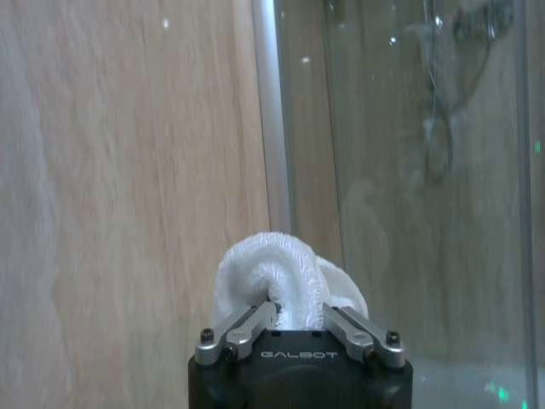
[INFO] depth reading for point (237, 279): 18 centimetres
[INFO] point (360, 267) or point (123, 273) farther away: Point (360, 267)
[INFO] point (192, 89) vs point (14, 39) closest: Point (14, 39)
